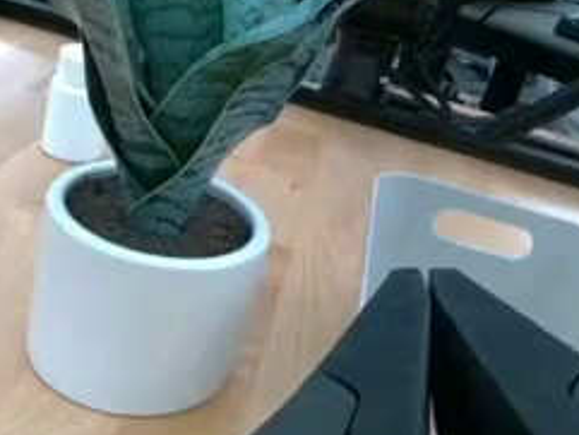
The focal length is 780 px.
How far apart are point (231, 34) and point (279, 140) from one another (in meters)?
0.355

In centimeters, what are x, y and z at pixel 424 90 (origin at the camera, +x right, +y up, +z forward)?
(13.8, 13.0, 78.1)

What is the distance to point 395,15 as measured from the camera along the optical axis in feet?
2.300

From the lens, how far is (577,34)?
3.663 feet

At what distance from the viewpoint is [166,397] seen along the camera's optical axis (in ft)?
1.102

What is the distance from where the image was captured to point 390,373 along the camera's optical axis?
0.243 feet

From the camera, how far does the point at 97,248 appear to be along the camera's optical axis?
0.982ft

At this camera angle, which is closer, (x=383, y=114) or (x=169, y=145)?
(x=169, y=145)

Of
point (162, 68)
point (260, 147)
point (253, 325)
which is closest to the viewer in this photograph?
point (162, 68)

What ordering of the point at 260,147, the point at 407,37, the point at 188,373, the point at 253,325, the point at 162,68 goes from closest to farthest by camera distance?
the point at 162,68
the point at 188,373
the point at 253,325
the point at 260,147
the point at 407,37

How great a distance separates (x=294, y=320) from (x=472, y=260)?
165mm

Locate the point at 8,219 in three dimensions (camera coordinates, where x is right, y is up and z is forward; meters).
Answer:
(-0.155, 0.000, 0.444)

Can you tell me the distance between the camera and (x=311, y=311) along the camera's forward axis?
43.4 centimetres

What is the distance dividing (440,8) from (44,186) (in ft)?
1.349

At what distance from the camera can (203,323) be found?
1.061 feet

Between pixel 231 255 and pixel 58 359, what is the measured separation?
0.083 metres

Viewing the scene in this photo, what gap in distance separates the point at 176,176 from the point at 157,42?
5.2cm

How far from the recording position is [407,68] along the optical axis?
0.770 m

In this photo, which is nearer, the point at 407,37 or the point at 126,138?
the point at 126,138

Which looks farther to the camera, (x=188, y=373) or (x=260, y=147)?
(x=260, y=147)

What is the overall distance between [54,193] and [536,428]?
0.935 ft

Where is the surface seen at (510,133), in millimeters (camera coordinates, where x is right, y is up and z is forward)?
(219, 83, 752)

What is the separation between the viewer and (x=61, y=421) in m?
0.322
